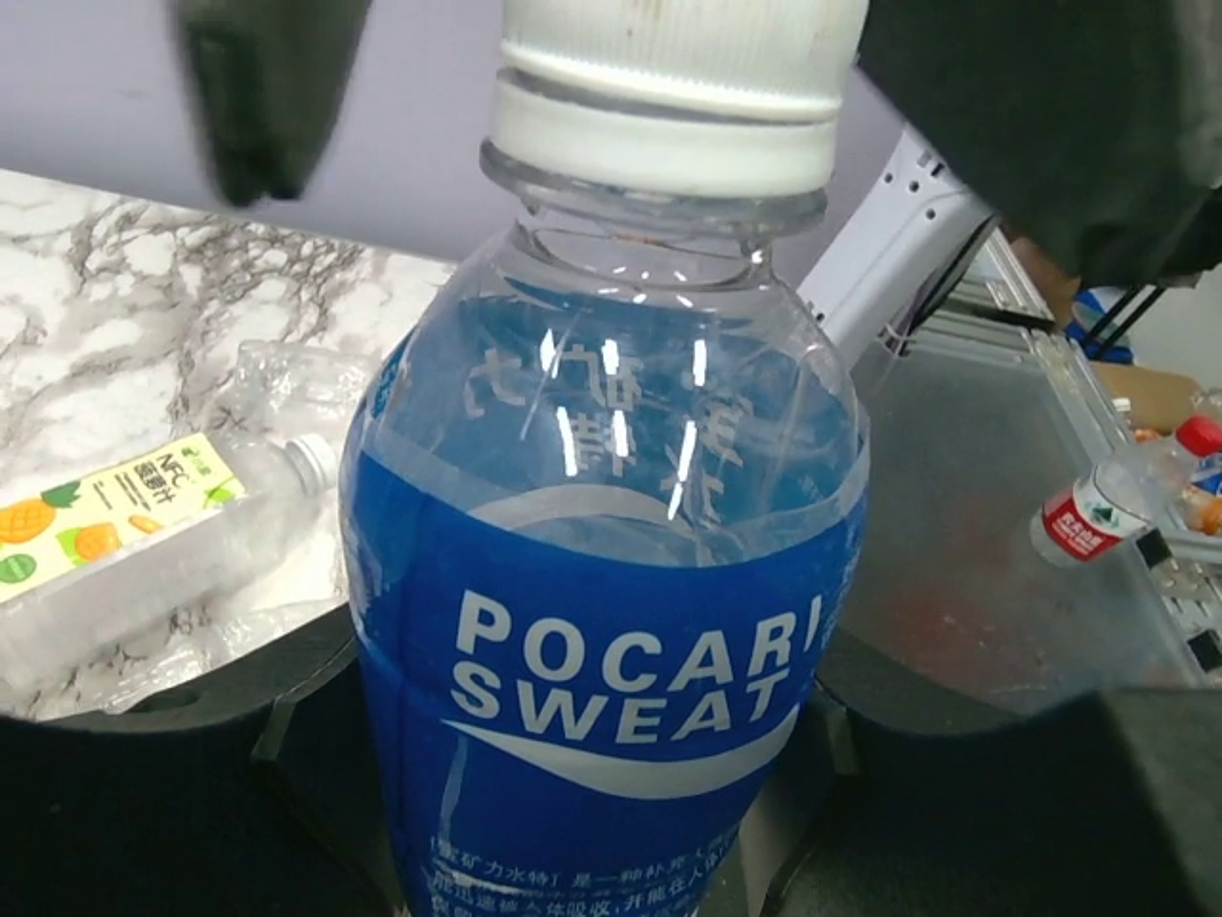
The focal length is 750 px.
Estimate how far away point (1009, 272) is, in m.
1.03
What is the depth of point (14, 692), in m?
0.41
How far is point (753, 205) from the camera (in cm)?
6.8
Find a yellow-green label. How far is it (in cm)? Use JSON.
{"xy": [62, 530], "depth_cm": 39.0}
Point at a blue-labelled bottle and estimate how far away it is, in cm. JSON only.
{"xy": [608, 457], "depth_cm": 6.4}
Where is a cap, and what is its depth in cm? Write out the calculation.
Location: (669, 96)
Opposite edges: (497, 99), (841, 99)
Apparent span = 841 − 497 = 344 px
Actual span ≈ 3.1 cm
Distance = focal length × actual span / apparent span = 750 × 3.1 / 344 = 6.8 cm
